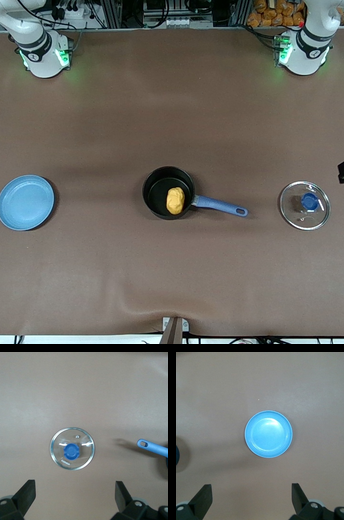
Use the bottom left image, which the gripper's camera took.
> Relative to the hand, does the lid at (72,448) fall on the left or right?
Left.
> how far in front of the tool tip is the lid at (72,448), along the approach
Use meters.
0.324m.
